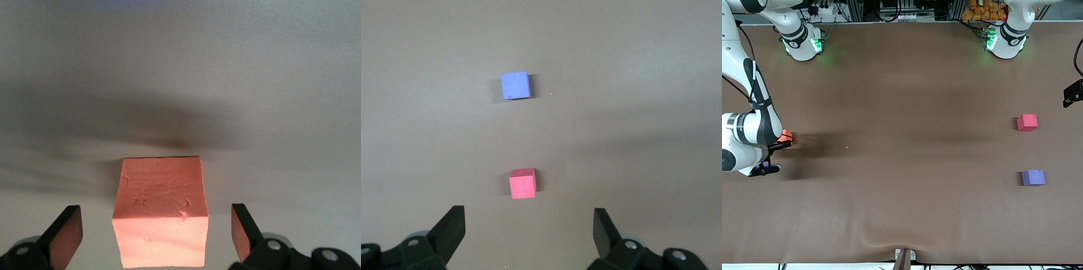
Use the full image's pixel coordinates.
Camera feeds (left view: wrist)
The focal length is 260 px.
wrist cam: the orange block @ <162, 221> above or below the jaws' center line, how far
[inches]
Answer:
0.3 in down relative to the gripper axis.
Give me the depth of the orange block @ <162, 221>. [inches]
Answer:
Roughly 6.4 in from the viewpoint.
